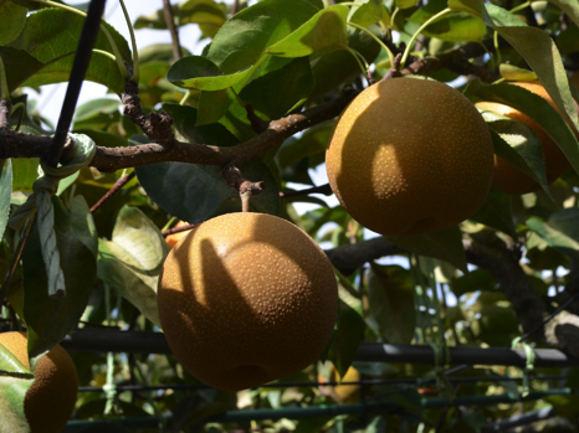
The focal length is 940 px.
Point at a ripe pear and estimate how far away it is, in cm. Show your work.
Location: (246, 300)
Edges: (162, 328), (333, 272)
Apparent size = sqrt((333 - 162)**2 + (328 - 272)**2) = 180 px
Real size ~ 9.9 cm
Depth = focal length * real size / apparent size = 940 * 9.9 / 180 = 51.7 cm
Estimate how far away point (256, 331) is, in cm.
50.6
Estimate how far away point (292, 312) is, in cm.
51.1
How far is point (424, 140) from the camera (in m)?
0.542
